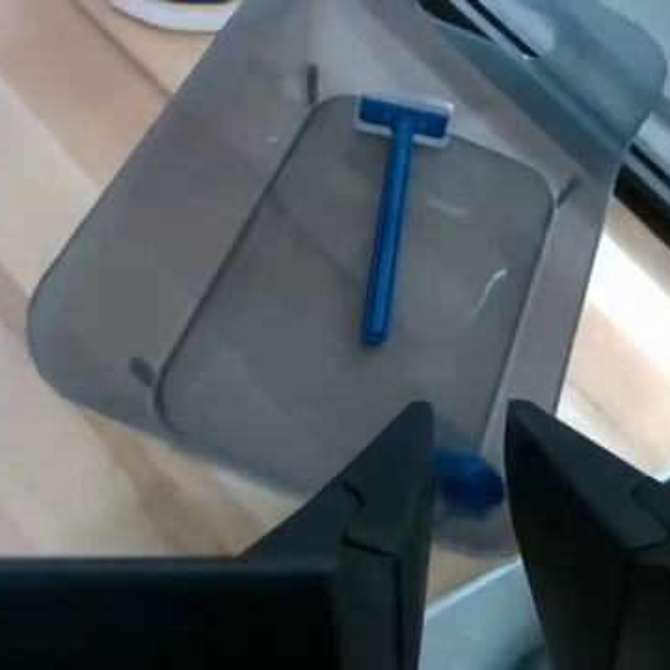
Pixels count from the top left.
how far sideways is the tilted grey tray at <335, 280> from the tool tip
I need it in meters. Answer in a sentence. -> Laterally, the tilted grey tray at <335, 280> lies away from the gripper tips by 0.046 m left.
